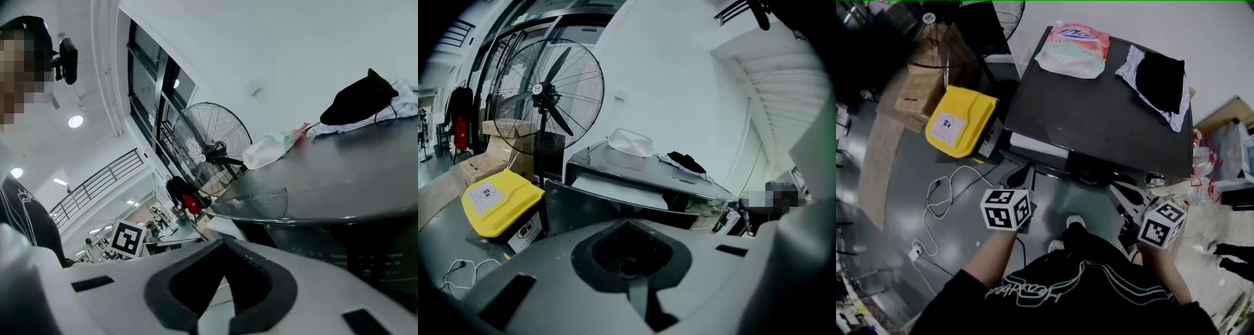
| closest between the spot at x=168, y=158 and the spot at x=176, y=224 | The spot at x=168, y=158. |
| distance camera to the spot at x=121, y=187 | 4.67 m. |
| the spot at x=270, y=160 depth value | 0.37 m. |
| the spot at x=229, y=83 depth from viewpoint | 0.90 m. |
